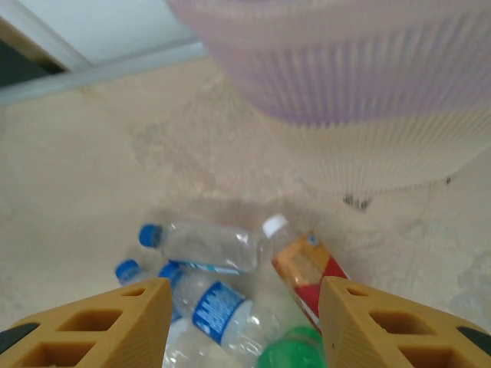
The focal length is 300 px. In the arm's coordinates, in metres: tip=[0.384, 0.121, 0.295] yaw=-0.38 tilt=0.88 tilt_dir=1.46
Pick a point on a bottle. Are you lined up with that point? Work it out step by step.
Bottle: pixel (198, 244)
Spot straight below the gripper: (322, 296)
Error right in the picture: about -0.133 m
Error up in the picture: about 0.056 m
Picture right, in the arm's axes = (cos(yaw), sin(yaw)) = (cos(-0.38), sin(-0.38)) = (0.929, -0.371)
Picture up, in the arm's axes = (-sin(yaw), cos(yaw)) = (0.371, 0.929)
Move = error right * picture right + error up * picture up = -0.133 * (0.929, -0.371) + 0.056 * (0.371, 0.929) = (-0.103, 0.101) m
New position = tip + move = (0.384, 0.121) + (-0.103, 0.101) = (0.281, 0.222) m
Distance to move = sqrt((-0.103)^2 + 0.101^2) = 0.144 m
Lined up (within 0.02 m)? 0.144 >= 0.02, so no
